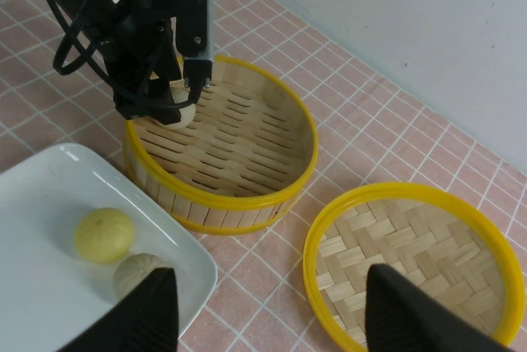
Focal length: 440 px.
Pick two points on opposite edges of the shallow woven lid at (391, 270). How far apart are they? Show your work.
Real size ≈ 19.2 cm
Edges: (316, 277), (496, 262)
Size in pixels = sqrt((496 - 316)^2 + (277 - 262)^2) = 181 px
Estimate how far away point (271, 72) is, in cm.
67.5
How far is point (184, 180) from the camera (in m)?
0.490
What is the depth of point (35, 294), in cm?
40.4
